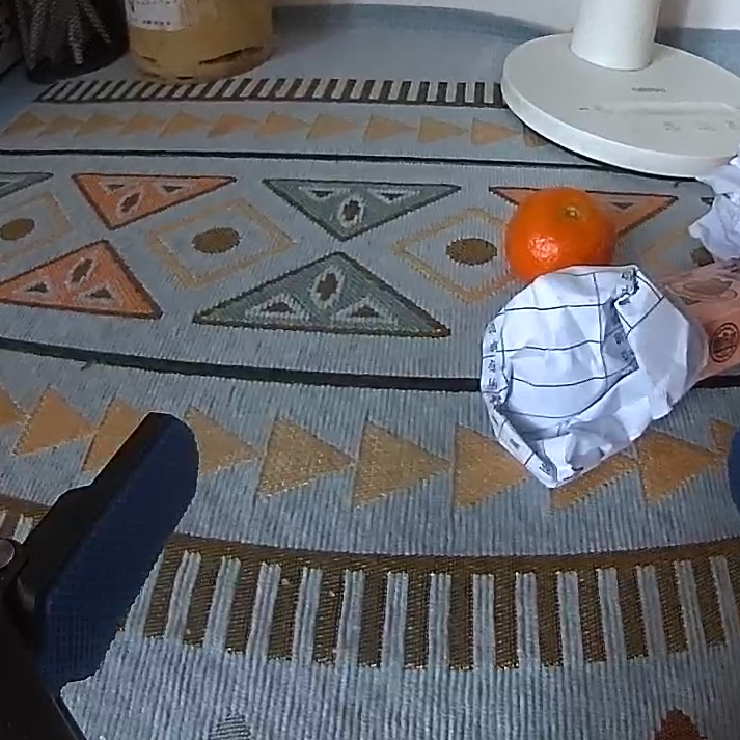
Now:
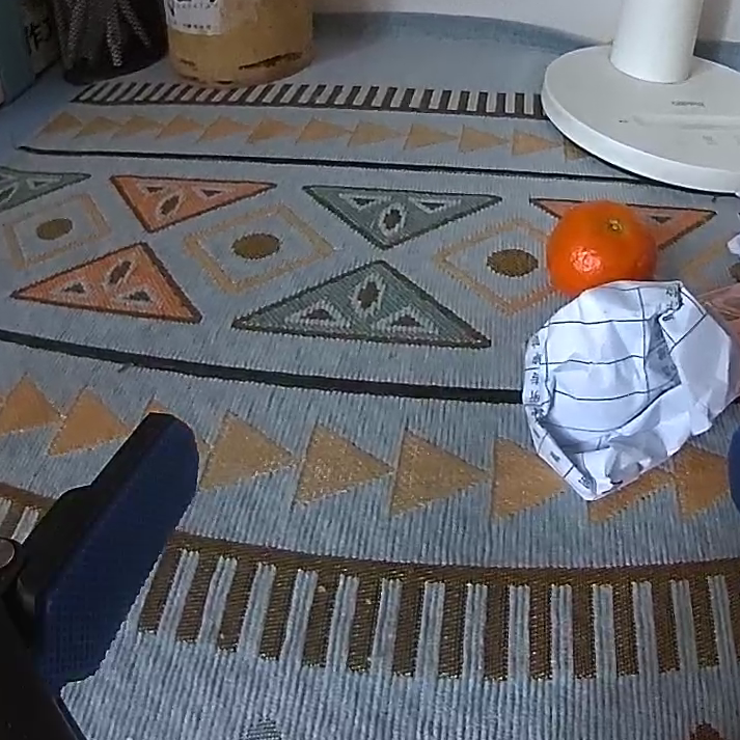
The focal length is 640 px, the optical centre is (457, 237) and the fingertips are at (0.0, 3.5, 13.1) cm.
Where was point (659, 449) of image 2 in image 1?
[620, 435]
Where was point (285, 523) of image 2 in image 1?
[248, 517]
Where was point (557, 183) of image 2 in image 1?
[517, 171]
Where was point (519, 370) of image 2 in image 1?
[478, 358]
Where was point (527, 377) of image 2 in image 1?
[485, 364]
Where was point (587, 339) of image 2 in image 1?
[543, 325]
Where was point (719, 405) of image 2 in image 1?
[679, 389]
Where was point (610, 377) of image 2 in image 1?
[567, 363]
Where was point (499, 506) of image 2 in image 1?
[461, 496]
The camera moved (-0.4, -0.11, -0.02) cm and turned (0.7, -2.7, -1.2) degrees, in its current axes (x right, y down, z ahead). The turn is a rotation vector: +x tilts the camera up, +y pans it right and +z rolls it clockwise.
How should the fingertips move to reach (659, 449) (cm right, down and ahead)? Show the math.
In image 1: (620, 435)
Lens distortion: too large to triangulate
Estimated depth ≈ 15.9 cm
Right of the camera ≈ 5.4 cm
Down from the camera ≈ 5.7 cm
From the fingertips = (right, down, depth) - fingertips = (5.4, 5.7, 15.9) - (0.0, 3.5, 13.1) = (5.4, 2.2, 2.8) cm
Is that point where the fingertips would close? no
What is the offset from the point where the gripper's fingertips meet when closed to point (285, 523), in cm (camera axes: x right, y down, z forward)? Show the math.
In image 1: (248, 517)
Lens distortion: too large to triangulate
Estimated depth ≈ 14.9 cm
Right of the camera ≈ -4.4 cm
Down from the camera ≈ 7.4 cm
From the fingertips = (right, down, depth) - fingertips = (-4.4, 7.4, 14.9) - (0.0, 3.5, 13.1) = (-4.4, 3.9, 1.8) cm
Is that point where the fingertips would close? no
